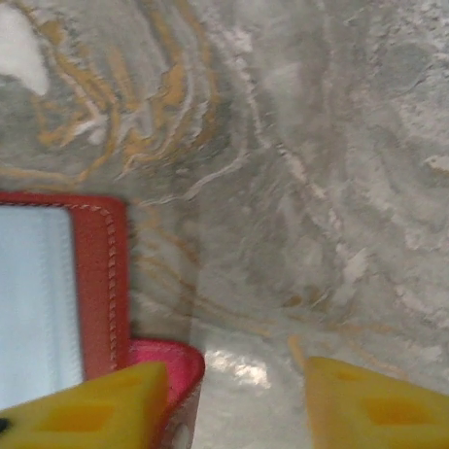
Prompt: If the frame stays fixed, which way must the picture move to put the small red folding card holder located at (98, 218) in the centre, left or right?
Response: Right.

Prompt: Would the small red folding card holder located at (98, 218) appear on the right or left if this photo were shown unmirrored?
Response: Left.

